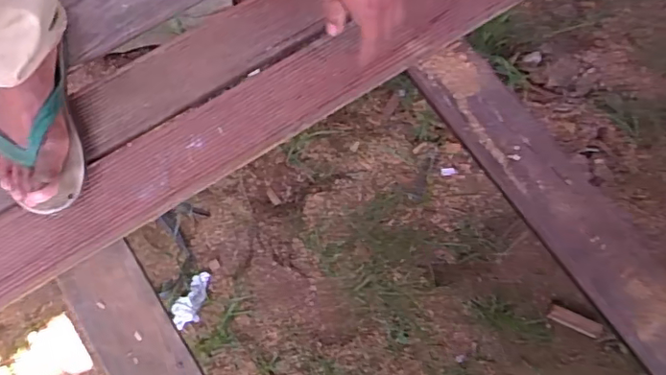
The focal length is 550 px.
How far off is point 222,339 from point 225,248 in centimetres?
22.9

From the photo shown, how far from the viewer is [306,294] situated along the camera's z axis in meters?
1.412

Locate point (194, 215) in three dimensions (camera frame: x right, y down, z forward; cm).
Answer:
(-36.9, 7.4, 144.8)

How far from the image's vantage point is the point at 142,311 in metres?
0.621

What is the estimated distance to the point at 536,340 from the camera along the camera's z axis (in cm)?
141.1

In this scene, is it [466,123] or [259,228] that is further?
[259,228]

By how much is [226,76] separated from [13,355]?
3.502 ft

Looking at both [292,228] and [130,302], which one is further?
[292,228]

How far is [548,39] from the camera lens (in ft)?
5.119

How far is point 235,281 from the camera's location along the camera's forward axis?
139.8cm

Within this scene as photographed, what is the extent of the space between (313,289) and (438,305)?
0.315m

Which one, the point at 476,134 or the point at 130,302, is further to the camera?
the point at 476,134

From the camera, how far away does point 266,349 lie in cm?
137.3

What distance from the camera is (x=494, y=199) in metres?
1.500

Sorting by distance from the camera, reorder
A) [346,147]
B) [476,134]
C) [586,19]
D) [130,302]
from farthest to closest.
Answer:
[586,19]
[346,147]
[476,134]
[130,302]

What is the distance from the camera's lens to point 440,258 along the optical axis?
1.461 meters

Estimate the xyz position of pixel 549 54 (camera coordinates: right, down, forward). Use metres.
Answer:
(0.596, -0.370, 1.578)

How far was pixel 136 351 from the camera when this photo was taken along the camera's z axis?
1.992 ft

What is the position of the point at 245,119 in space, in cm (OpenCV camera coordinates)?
(-10.9, -8.4, 67.5)

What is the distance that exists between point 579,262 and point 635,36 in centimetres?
126.7

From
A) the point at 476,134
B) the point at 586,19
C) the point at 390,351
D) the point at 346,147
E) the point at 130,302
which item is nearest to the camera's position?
the point at 130,302

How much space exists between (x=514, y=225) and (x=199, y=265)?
820 millimetres

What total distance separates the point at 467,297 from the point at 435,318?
0.326 feet
